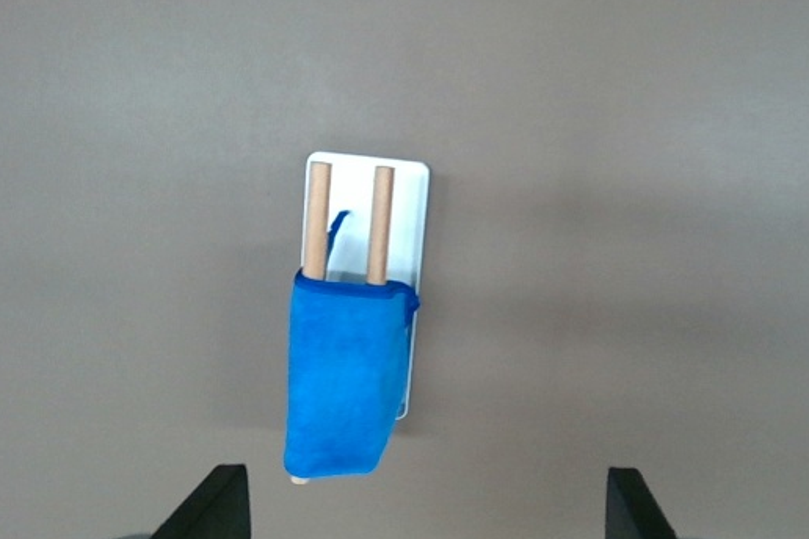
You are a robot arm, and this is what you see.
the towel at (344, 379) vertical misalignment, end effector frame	down by 1.6 in
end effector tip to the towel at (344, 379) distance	11.7 in
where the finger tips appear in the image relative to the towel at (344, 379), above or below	below
